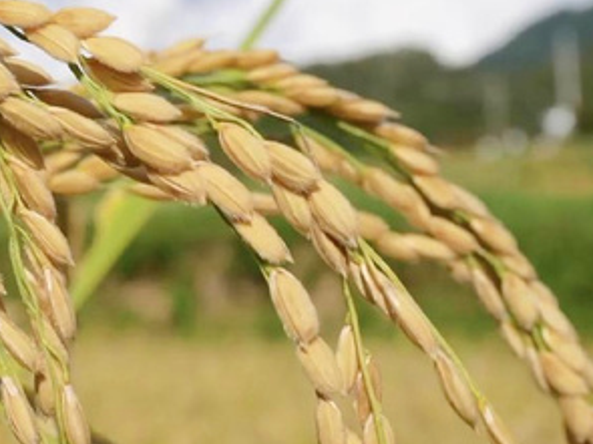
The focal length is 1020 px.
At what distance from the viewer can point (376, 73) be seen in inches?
2439

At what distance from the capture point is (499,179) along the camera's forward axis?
22.4 meters

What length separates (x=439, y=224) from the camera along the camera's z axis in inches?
25.8

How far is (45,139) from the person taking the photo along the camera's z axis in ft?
1.35

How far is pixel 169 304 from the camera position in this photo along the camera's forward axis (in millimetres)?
11356

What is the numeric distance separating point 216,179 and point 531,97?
2281 inches

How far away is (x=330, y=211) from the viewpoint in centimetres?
45

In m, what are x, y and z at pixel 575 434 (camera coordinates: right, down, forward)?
(0.17, 0.13, 0.65)

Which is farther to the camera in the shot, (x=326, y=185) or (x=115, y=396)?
(x=115, y=396)

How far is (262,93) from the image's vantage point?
63 centimetres

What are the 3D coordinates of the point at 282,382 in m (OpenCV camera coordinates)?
(-0.06, 0.69, 4.42)

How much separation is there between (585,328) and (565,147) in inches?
759

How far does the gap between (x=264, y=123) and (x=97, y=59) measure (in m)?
0.25

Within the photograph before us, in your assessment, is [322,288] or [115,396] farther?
[322,288]

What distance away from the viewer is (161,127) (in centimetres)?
43

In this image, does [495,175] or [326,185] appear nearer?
[326,185]

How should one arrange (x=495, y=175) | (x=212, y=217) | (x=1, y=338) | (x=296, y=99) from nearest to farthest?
(x=1, y=338) → (x=296, y=99) → (x=212, y=217) → (x=495, y=175)

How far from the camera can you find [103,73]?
45 centimetres

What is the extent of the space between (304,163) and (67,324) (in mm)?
124

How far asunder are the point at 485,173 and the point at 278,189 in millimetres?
22737

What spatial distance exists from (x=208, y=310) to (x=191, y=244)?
91cm

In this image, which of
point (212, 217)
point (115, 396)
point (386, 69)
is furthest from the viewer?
point (386, 69)

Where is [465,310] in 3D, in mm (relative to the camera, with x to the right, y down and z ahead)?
(1637, 863, 10358)
